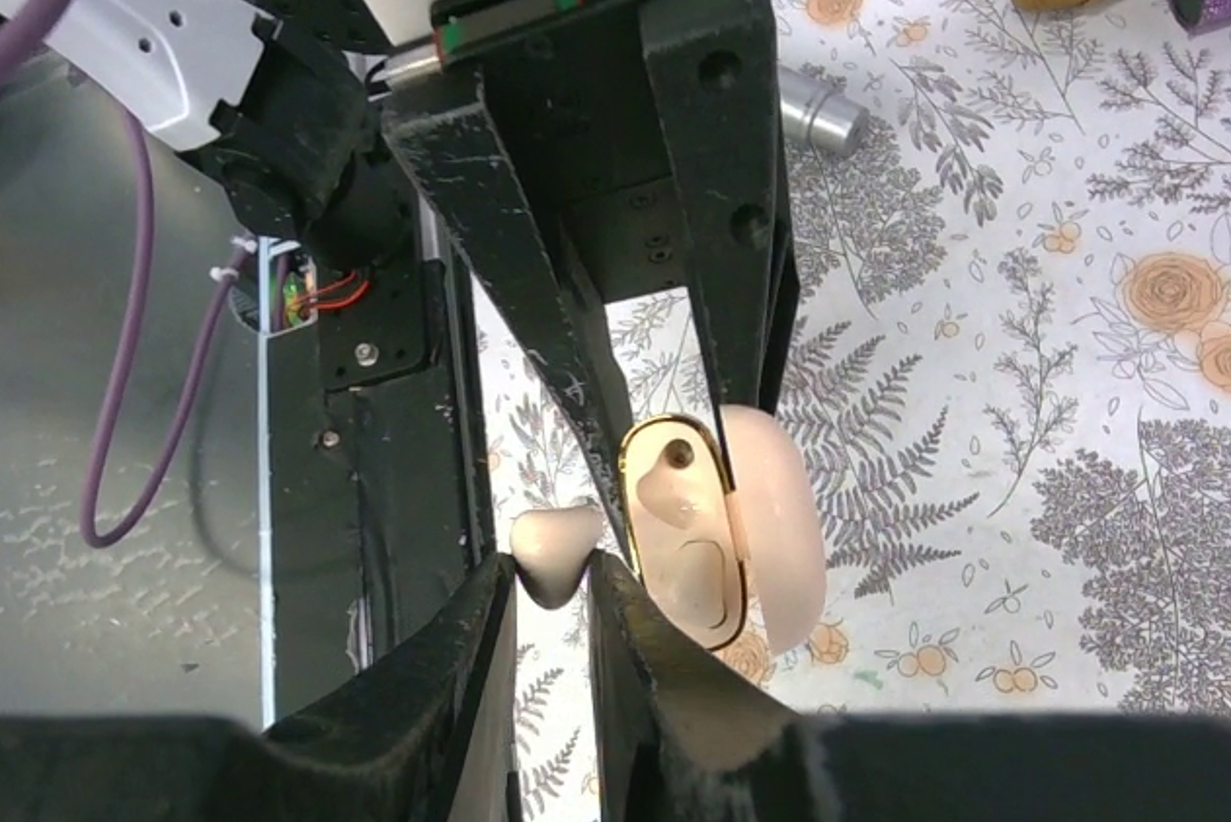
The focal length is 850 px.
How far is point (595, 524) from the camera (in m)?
0.147
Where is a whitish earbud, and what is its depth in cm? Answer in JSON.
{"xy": [556, 545], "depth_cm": 14.1}
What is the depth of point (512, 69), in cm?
16.0
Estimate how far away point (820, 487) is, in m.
0.402
